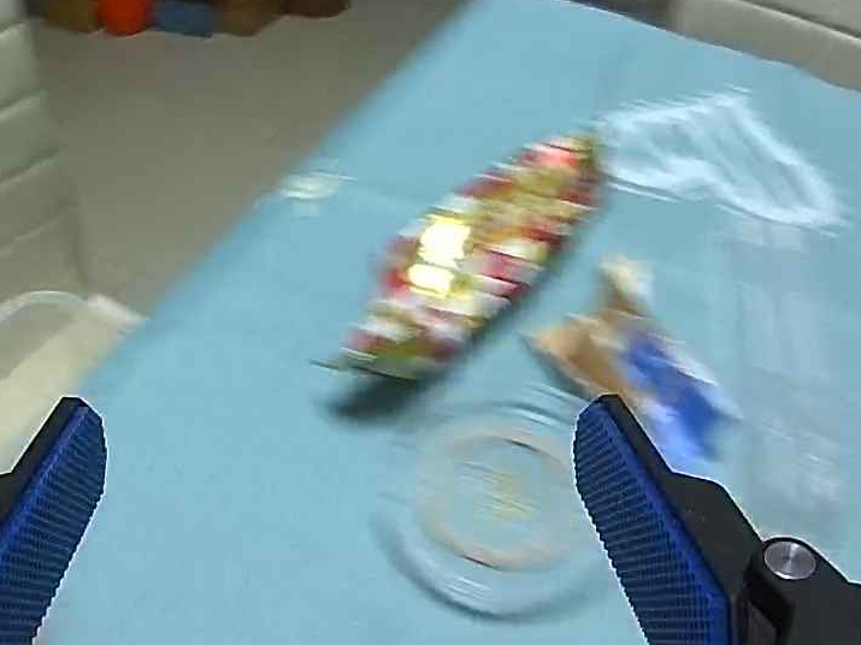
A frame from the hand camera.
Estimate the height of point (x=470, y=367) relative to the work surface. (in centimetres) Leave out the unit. 0.0
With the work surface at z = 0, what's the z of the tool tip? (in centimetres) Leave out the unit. 11.8
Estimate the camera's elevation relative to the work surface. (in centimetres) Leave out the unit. 23.0
